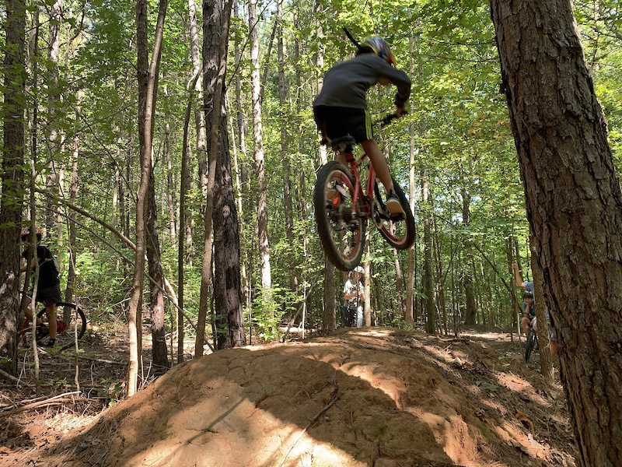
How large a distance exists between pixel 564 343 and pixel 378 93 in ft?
23.8

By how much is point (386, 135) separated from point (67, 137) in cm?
628

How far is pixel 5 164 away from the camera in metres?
5.26

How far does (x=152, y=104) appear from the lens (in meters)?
4.41

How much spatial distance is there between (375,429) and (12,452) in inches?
139

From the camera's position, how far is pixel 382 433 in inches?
112

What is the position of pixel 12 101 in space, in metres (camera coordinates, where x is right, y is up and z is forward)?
(-4.34, 1.92, 5.62)

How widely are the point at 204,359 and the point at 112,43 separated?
4997 mm

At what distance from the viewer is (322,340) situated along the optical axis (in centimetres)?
449

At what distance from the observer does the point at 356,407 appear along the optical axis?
10.1 feet

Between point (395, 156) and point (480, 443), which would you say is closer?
point (480, 443)

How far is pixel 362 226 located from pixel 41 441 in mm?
3962

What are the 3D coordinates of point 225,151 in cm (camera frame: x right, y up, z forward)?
(-129, 124, 584)

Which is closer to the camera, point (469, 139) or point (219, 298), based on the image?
point (219, 298)

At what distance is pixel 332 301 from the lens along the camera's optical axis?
777 cm

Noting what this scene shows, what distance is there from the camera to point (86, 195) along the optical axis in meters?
14.5

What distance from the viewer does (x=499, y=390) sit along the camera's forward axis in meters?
4.42

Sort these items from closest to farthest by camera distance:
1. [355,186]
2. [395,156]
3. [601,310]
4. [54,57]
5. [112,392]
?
1. [601,310]
2. [355,186]
3. [112,392]
4. [54,57]
5. [395,156]

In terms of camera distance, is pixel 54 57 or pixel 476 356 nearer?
pixel 476 356

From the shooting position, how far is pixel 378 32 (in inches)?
259

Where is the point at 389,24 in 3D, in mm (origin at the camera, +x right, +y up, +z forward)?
(1179, 3118, 5777)

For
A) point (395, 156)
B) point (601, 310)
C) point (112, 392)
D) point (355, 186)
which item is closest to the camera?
point (601, 310)

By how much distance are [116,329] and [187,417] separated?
8.51 m
